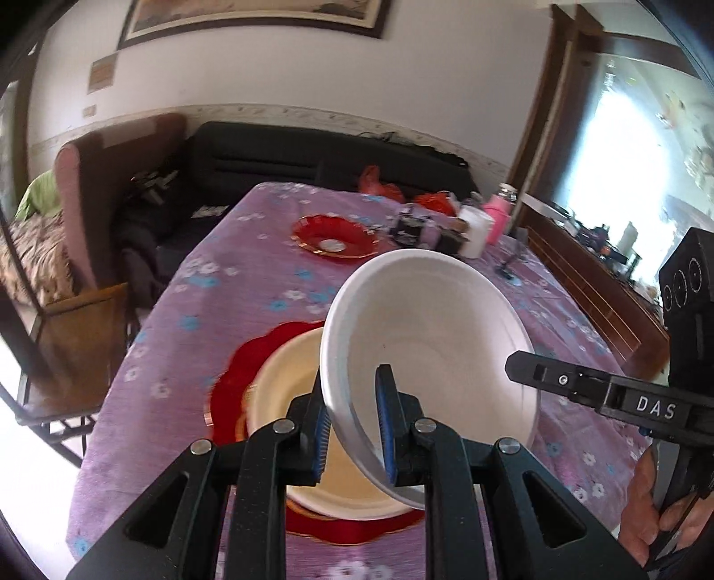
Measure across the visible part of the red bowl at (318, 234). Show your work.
Physical size ≈ 15.8 cm
Edges: (292, 232), (378, 241)
Size in the image = √((378 - 292)² + (241 - 232)²) = 86 px
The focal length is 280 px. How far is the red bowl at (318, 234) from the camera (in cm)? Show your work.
Distance = focal length × physical size / size in the image = 280 × 15.8 / 86 = 51.4 cm
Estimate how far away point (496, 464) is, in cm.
6.1
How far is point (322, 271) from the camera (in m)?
0.426
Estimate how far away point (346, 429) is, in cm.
9.4
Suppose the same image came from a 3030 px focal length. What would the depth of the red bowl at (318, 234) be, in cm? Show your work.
Distance = focal length × physical size / size in the image = 3030 × 15.8 / 86 = 556.7 cm
